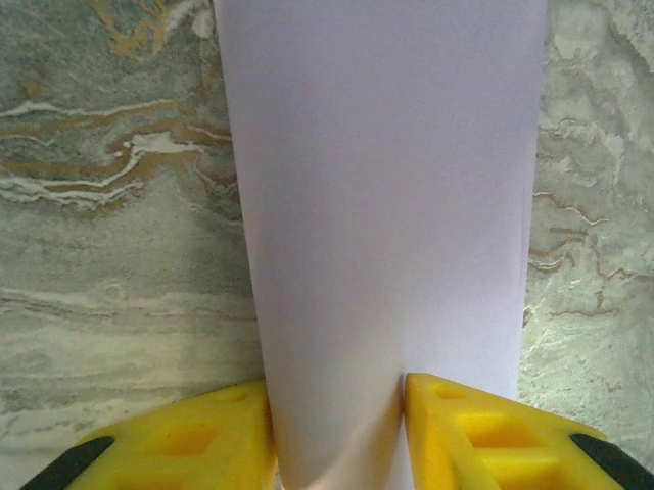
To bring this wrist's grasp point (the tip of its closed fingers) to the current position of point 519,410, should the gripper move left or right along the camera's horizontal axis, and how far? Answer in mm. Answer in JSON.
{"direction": "right", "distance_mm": 32}

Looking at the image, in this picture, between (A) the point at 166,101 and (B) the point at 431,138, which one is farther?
(B) the point at 431,138

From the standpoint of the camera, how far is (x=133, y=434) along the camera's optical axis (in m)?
0.065

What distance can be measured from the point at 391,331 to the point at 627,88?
0.117 meters

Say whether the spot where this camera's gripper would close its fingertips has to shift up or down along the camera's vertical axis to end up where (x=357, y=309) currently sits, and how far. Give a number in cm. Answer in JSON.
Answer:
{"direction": "up", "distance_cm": 2.0}

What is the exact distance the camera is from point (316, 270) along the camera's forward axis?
87 millimetres

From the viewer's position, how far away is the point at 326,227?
86mm

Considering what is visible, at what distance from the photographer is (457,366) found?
11.6cm

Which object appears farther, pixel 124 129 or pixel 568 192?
pixel 568 192

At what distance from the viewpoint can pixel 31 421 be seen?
0.226 ft

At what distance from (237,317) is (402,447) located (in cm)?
5.2

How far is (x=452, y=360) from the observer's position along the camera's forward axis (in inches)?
4.50

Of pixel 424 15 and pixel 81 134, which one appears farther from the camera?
pixel 424 15

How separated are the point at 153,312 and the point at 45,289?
1.8cm

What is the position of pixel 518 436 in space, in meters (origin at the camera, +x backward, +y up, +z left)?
(-0.068, -0.033, -0.032)

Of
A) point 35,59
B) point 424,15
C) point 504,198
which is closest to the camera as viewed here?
point 35,59

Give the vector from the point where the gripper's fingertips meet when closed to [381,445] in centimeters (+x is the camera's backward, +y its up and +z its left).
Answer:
(-0.1, -1.2, -1.0)

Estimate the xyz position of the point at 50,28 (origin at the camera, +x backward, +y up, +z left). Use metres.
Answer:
(-0.059, 0.032, 0.042)

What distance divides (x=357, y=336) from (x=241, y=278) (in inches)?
1.18

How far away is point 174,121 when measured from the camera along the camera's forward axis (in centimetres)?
7.0

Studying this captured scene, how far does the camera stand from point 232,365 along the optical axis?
85 mm

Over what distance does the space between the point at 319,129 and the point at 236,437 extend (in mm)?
59

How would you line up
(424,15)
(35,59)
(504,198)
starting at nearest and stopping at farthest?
(35,59) → (424,15) → (504,198)

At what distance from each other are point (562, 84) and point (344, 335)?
9.7 centimetres

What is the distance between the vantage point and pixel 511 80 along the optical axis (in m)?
0.105

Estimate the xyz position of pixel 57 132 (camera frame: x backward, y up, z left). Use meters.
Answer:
(-0.062, 0.018, 0.043)

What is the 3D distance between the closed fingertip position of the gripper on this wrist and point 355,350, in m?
0.012
